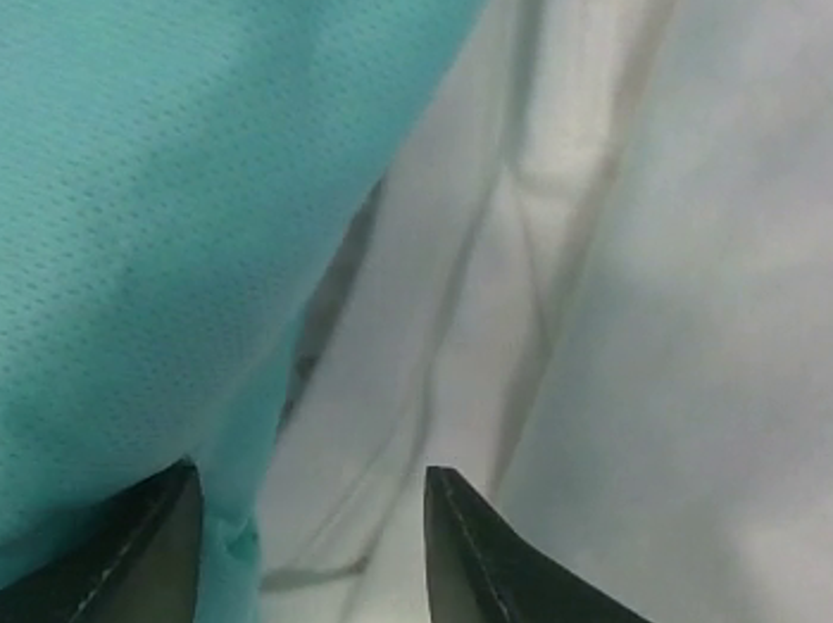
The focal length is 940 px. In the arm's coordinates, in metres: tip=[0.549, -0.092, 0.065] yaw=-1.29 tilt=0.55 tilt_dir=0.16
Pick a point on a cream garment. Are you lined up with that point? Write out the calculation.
Cream garment: at (731, 279)
Where the gripper would land: (305, 410)
Offset right in the image ≈ 0.075 m
Offset up in the image ≈ 0.027 m
Image right, in the arm's axes = (cos(yaw), sin(yaw)) = (cos(-1.29), sin(-1.29)) = (0.277, -0.961)
Image up, in the arm's axes = (-sin(yaw), cos(yaw)) = (0.961, 0.277)
Move = offset right × image right + offset up × image up = 0.075 × (0.277, -0.961) + 0.027 × (0.961, 0.277) = (0.047, -0.065) m
Goal = tip + move = (0.549, -0.092) + (0.047, -0.065) = (0.596, -0.157) m
Distance to move = √(0.047² + (-0.065)²) = 0.080 m
Lined up (within 0.02 m)? 0.080 ≥ 0.02, so no
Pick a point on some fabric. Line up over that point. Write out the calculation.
Fabric: at (129, 34)
Where the gripper would land: (305, 410)
Offset right in the image ≈ -0.019 m
Offset up in the image ≈ 0.068 m
Image right, in the arm's axes = (cos(yaw), sin(yaw)) = (cos(-1.29), sin(-1.29)) = (0.277, -0.961)
Image up, in the arm's axes = (-sin(yaw), cos(yaw)) = (0.961, 0.277)
Move = offset right × image right + offset up × image up = -0.019 × (0.277, -0.961) + 0.068 × (0.961, 0.277) = (0.060, 0.037) m
Goal = tip + move = (0.549, -0.092) + (0.060, 0.037) = (0.609, -0.055) m
Distance to move = √(0.060² + 0.037²) = 0.070 m
Lined up before the move (within 0.02 m)? 0.070 ≥ 0.02, so no
